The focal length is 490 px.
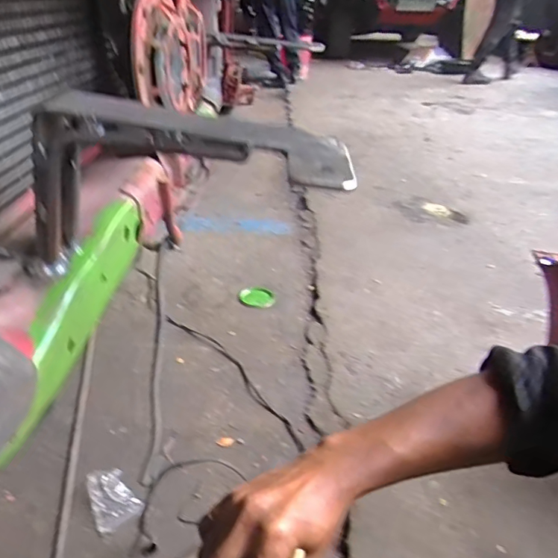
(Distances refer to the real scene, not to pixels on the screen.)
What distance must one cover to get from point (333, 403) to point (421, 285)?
605mm

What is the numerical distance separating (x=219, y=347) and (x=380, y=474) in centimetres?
88.9

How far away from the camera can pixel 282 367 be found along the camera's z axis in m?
1.157

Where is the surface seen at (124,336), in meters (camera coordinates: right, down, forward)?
(-0.411, 0.153, 1.286)

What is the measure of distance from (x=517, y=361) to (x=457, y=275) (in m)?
1.209

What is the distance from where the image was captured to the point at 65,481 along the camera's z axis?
84.2 cm

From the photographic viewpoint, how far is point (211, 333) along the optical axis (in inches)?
49.66

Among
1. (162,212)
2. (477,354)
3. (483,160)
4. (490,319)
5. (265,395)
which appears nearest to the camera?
(162,212)

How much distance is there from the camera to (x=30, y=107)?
1.171 feet

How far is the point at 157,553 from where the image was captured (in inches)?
28.87

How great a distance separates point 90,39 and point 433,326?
42.78 inches

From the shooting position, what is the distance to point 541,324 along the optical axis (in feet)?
4.333

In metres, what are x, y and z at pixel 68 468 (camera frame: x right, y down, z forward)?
(-0.384, 0.346, 0.865)

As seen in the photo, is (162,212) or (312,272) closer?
(162,212)

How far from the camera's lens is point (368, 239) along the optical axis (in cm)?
171.5

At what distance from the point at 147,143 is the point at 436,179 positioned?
2.362 meters

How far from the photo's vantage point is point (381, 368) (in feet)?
3.734

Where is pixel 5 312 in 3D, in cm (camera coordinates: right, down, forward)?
(-16.0, 2.0, 27.9)

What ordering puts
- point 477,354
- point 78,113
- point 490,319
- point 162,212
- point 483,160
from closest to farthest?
point 78,113 < point 162,212 < point 477,354 < point 490,319 < point 483,160

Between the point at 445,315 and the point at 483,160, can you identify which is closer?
the point at 445,315

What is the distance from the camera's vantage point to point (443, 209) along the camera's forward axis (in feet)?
6.720

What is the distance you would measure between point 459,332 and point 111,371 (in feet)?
2.878
